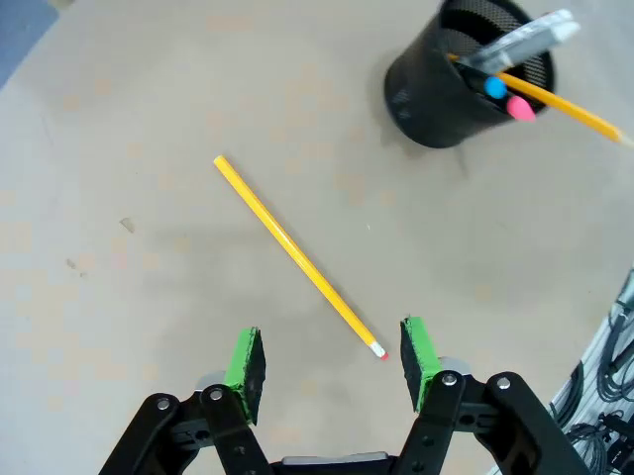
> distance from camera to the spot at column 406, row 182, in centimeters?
25.4 centimeters
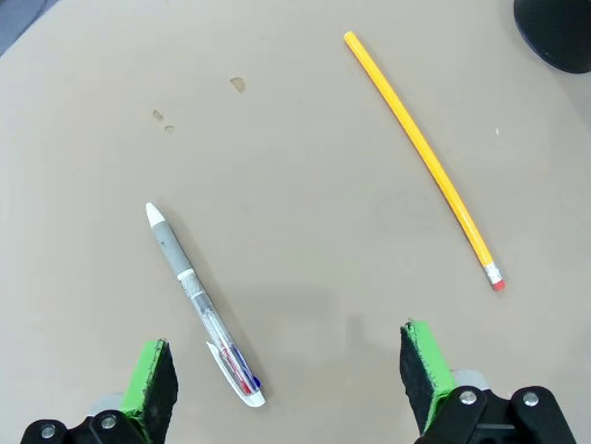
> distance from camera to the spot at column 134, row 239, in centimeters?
26.3 centimeters
